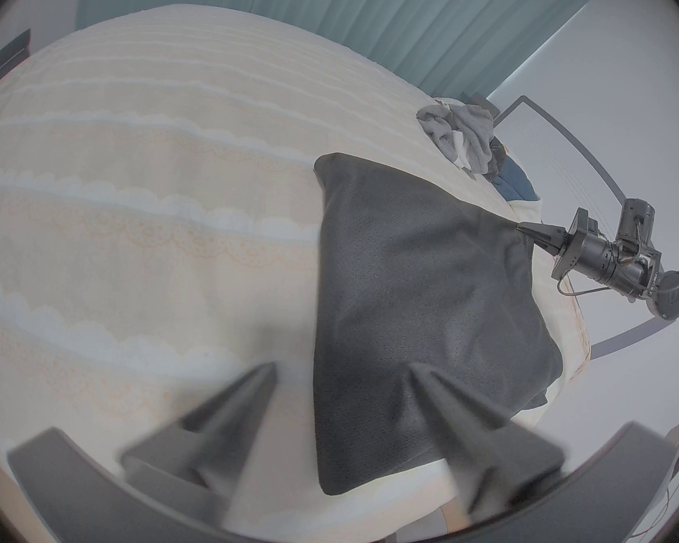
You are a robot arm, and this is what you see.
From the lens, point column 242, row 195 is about 11.8cm away.
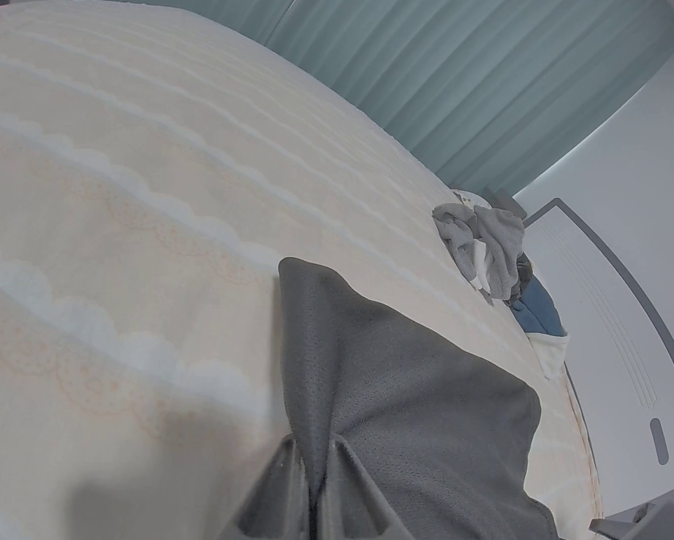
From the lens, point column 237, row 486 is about 6.4cm away.
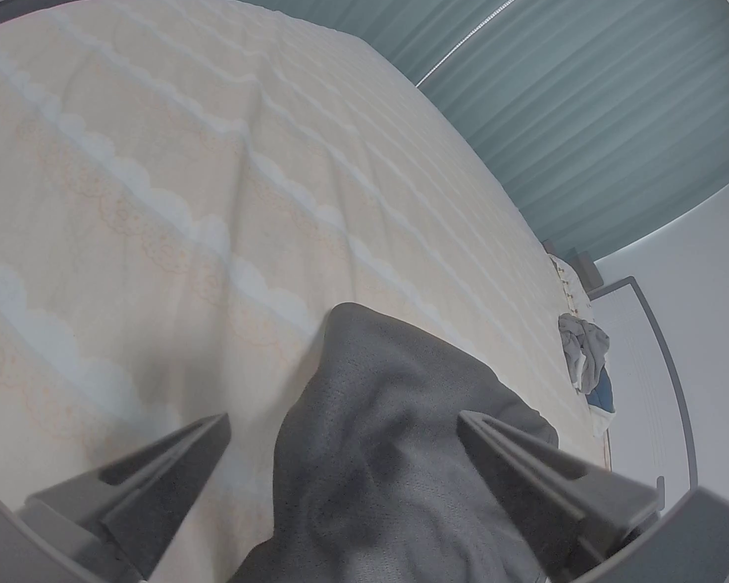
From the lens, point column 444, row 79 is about 110.6cm away.
